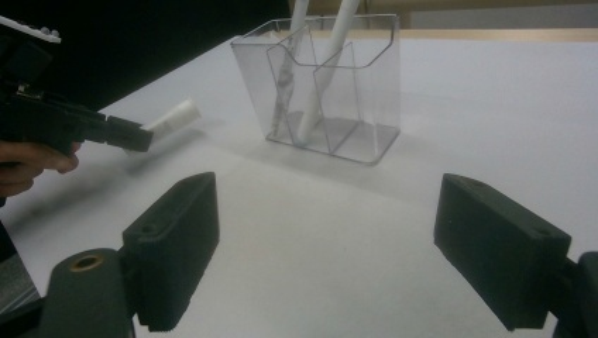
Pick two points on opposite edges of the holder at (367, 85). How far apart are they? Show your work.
Real size ≈ 13.5 cm
Edges: (244, 83), (399, 83)
Apparent size = 399 - 244 = 155 px
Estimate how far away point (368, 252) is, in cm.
19.6
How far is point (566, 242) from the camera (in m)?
0.062
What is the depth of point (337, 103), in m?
0.233
